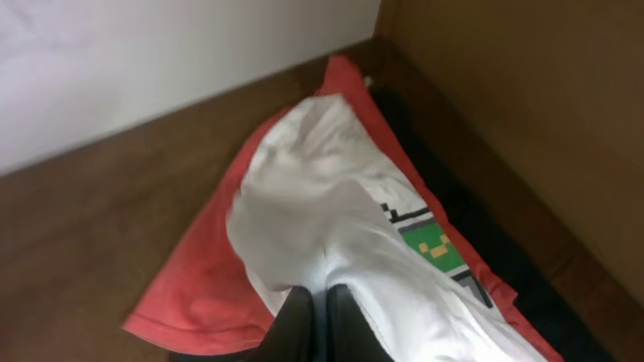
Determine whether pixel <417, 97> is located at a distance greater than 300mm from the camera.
Yes
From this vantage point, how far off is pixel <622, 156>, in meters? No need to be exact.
0.31m
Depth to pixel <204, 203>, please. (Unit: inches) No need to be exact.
15in
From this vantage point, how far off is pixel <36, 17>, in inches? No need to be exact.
11in
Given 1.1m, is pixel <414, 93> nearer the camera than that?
Yes
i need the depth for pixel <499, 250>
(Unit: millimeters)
363mm
